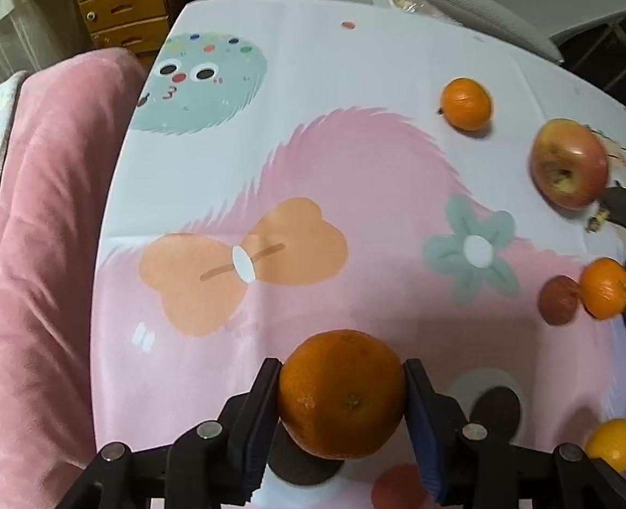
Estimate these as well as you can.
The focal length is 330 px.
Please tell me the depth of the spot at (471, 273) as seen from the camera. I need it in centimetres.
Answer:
I'd estimate 18.3 centimetres.
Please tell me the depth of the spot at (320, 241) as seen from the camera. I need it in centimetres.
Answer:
I'd estimate 18.0 centimetres.
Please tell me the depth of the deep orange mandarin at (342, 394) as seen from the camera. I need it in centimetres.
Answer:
I'd estimate 9.2 centimetres.
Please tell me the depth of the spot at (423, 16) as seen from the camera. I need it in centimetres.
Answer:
I'd estimate 27.1 centimetres.
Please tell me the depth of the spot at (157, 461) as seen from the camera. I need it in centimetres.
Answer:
I'd estimate 6.8 centimetres.
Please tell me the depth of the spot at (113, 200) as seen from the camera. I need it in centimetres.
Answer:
I'd estimate 17.7 centimetres.
